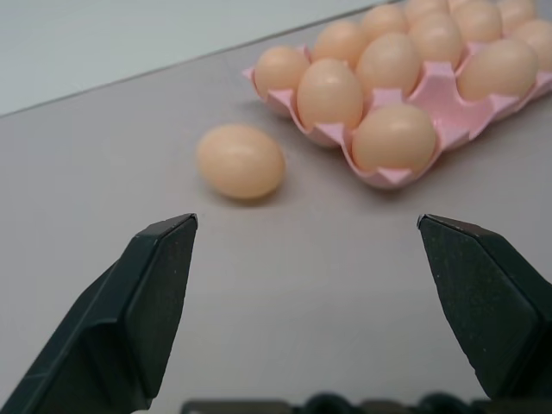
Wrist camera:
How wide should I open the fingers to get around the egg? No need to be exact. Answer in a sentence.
Width-wise, the egg comes in at 5 cm.
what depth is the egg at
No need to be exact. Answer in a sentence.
In this image, the depth of the egg is roughly 17 cm.
